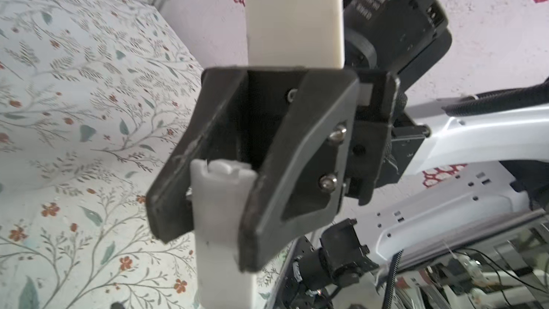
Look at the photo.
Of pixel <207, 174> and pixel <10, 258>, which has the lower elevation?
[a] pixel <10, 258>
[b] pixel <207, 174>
[a]

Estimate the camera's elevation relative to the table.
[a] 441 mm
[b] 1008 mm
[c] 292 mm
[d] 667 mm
[c]

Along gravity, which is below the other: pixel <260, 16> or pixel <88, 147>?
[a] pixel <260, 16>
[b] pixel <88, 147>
[b]

